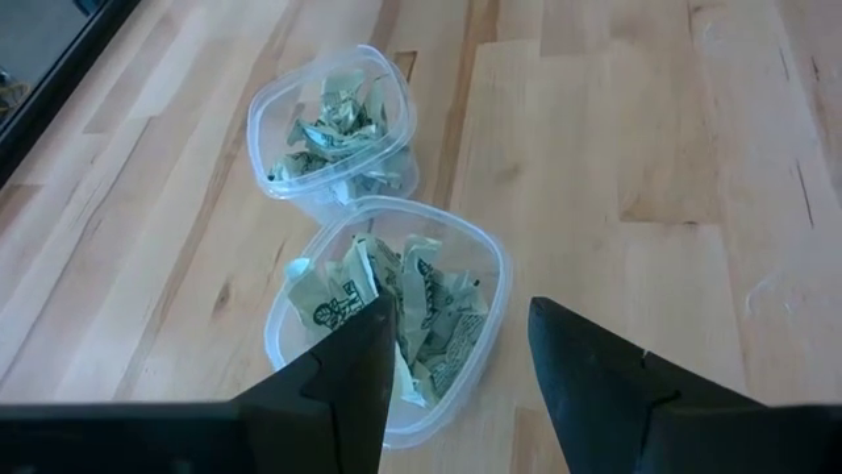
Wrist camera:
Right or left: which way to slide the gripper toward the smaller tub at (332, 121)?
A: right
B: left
B: left
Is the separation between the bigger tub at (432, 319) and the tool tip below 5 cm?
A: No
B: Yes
A: No
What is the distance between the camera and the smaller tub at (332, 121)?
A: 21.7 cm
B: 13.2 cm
A: 21.7 cm
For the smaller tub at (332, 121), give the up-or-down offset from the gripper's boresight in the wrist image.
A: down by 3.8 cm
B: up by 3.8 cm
B: up by 3.8 cm
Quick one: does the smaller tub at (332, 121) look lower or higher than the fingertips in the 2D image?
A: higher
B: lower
A: higher
